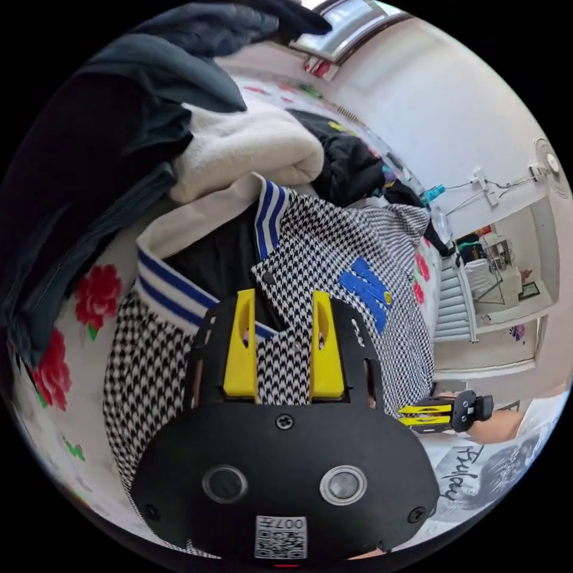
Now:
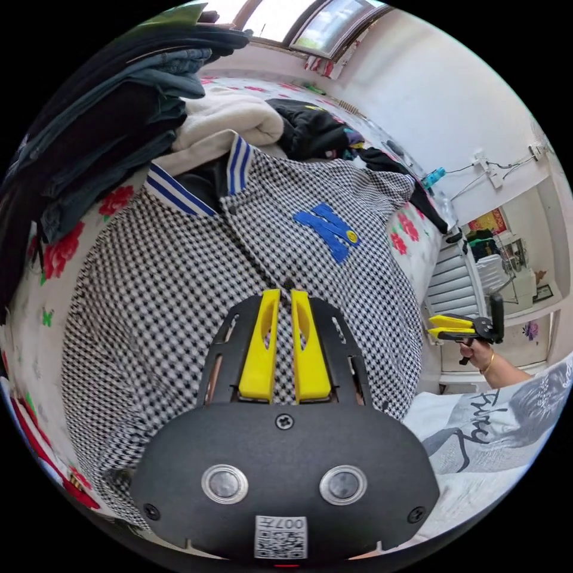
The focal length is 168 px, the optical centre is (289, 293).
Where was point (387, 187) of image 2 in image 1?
[408, 225]
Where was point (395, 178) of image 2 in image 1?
[414, 214]
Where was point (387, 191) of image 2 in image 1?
[408, 230]
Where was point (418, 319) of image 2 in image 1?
[431, 368]
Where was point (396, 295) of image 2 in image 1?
[420, 353]
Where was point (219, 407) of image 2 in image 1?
on the gripper
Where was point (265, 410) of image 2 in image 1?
on the gripper
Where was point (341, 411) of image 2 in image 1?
on the gripper
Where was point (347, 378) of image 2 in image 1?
on the gripper
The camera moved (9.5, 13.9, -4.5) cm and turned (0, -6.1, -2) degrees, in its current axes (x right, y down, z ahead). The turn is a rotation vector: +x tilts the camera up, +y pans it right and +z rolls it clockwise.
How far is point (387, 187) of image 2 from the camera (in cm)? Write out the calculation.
Same point in image 1: (408, 225)
Lens distortion: too large to triangulate
Depth ≈ 39.3 cm
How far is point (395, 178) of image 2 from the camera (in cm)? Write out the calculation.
Same point in image 1: (414, 214)
Lens distortion: too large to triangulate
Depth ≈ 41.0 cm
